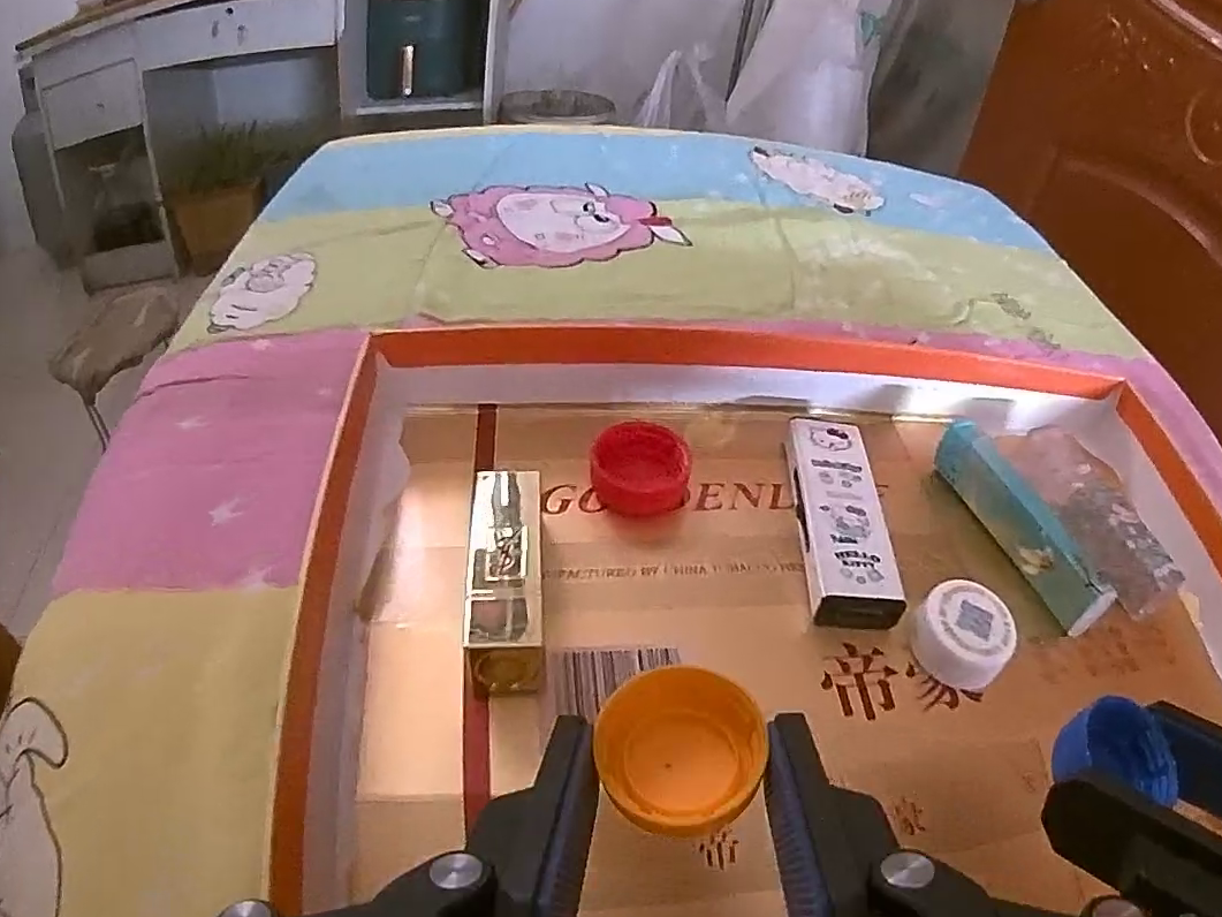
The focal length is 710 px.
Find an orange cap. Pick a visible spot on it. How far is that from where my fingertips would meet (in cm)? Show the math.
Where the fingertips would meet: at (684, 737), depth ≈ 13.1 cm
Orange cap: at (678, 766), depth ≈ 12.2 cm
Ahead = object depth − fingertip depth = 12.2 − 13.1 = -0.9 cm
Right of the fingertips ≈ -0.1 cm
Down from the fingertips ≈ 0.3 cm
Total distance = √(ahead² + right² + down²) = √((-0.9)² + (-0.1)² + 0.3²) = 1.0 cm
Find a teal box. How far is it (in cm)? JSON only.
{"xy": [1018, 525], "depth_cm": 21.3}
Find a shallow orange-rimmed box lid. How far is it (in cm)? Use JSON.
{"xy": [323, 554], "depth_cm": 15.5}
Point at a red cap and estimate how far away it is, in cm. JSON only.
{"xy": [640, 467], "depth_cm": 21.4}
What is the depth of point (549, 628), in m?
0.179
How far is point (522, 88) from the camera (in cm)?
153.9
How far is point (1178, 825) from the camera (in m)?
0.093
